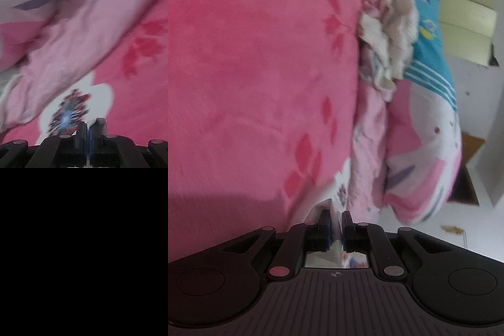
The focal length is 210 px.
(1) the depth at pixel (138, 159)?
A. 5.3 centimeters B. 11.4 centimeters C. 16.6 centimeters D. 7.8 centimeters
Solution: D
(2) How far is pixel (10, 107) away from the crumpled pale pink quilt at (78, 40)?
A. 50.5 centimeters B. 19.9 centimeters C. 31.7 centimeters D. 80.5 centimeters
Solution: C
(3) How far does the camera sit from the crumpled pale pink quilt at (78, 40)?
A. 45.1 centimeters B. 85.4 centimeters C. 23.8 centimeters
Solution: A
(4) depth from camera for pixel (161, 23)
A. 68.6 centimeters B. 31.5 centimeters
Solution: B
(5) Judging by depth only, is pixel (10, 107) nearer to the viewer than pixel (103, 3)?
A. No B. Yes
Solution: A
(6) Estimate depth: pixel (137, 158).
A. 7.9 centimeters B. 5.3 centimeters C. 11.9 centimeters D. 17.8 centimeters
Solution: A
